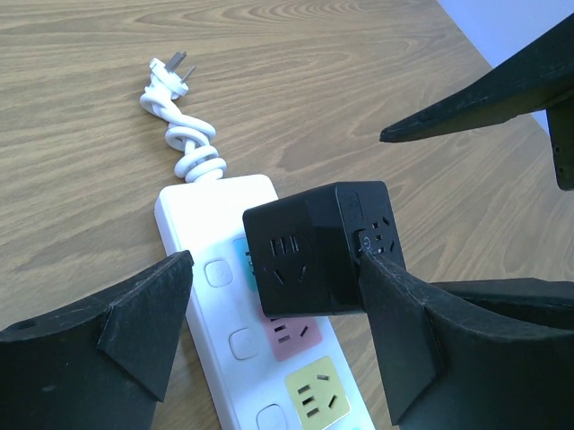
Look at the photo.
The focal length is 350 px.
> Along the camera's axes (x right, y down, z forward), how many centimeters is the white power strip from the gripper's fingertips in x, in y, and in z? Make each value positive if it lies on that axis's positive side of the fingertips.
(0.0, 6.9, 4.3)
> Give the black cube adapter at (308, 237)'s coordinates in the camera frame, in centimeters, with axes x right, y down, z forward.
(0.9, 0.8, 16.4)
